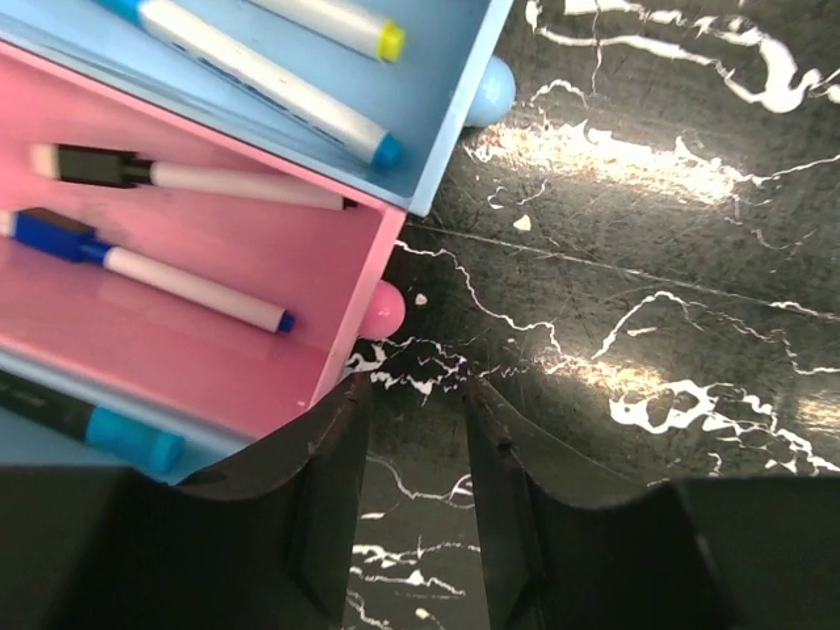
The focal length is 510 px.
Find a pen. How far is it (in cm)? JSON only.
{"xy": [100, 427], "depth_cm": 19.7}
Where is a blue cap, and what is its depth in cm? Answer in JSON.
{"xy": [135, 442], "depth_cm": 19.9}
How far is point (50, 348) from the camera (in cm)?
13.9
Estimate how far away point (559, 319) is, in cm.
20.4
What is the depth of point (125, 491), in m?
0.036
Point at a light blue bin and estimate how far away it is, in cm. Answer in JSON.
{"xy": [418, 97], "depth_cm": 17.8}
